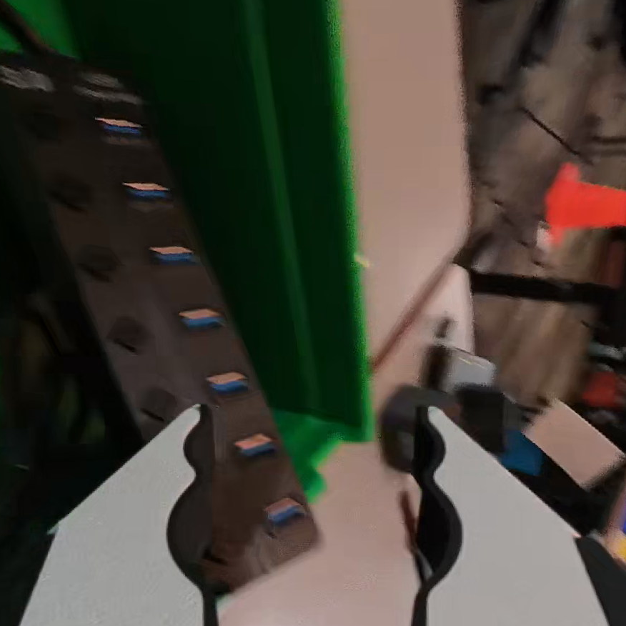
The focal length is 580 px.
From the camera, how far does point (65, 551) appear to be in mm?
81

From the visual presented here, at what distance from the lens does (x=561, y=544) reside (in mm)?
83

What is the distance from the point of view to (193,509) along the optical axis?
0.097 metres

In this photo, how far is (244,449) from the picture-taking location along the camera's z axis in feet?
0.575

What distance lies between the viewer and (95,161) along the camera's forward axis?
0.195 m

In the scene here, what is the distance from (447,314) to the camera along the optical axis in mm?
543

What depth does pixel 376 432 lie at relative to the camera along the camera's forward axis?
48.1cm

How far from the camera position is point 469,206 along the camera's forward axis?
239.3 centimetres
